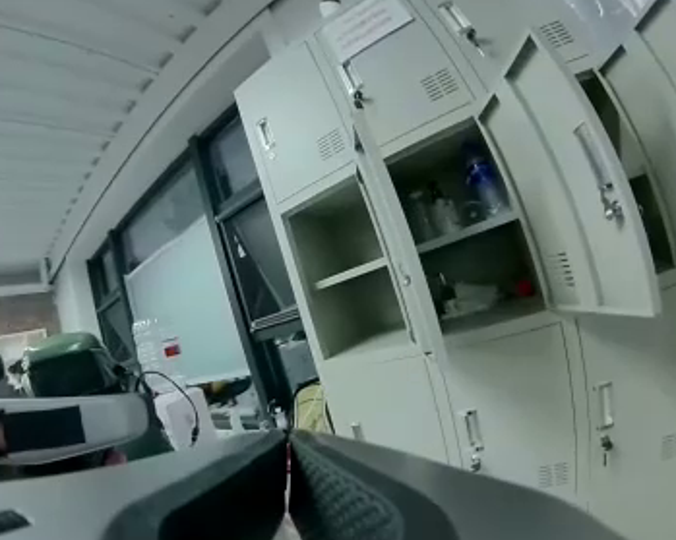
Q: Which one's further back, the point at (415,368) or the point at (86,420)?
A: the point at (415,368)
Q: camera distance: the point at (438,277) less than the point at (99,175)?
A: yep
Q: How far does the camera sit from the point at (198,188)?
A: 7.2ft
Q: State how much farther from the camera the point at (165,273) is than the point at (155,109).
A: 2.2ft
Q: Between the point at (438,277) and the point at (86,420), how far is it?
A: 3.3ft
